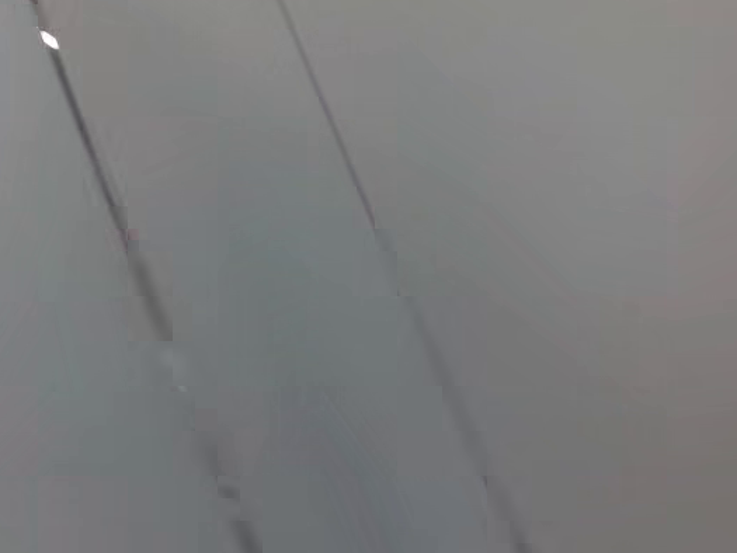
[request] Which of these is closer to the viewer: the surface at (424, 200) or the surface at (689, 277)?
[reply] surface at (689, 277)
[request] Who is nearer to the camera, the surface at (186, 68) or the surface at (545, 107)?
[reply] surface at (545, 107)
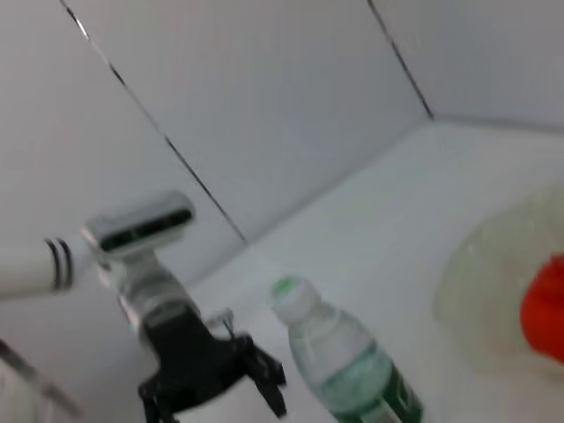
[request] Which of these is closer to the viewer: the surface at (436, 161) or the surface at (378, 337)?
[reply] surface at (378, 337)
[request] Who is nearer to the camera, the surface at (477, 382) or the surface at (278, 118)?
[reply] surface at (477, 382)
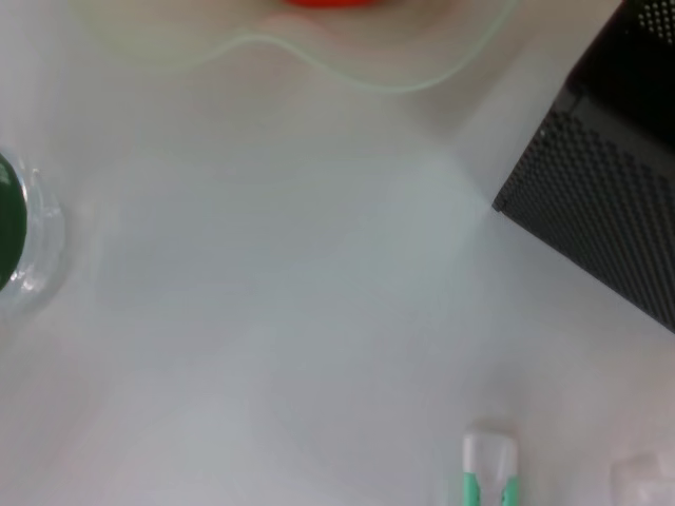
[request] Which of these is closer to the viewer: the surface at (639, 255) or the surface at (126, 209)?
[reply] surface at (639, 255)
